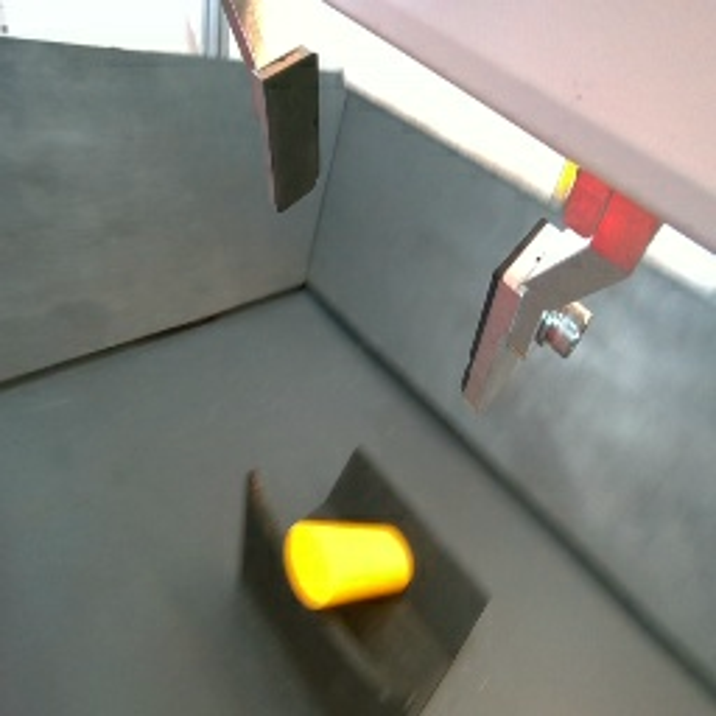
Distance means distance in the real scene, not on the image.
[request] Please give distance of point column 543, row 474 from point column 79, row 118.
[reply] approximately 46.8 cm
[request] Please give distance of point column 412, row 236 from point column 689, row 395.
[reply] approximately 27.9 cm
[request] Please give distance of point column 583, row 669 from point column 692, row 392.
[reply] approximately 19.4 cm
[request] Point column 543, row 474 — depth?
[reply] approximately 37.7 cm
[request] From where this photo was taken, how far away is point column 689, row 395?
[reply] approximately 35.6 cm
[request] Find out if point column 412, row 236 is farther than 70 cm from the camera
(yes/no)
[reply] no
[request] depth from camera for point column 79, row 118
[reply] approximately 38.2 cm
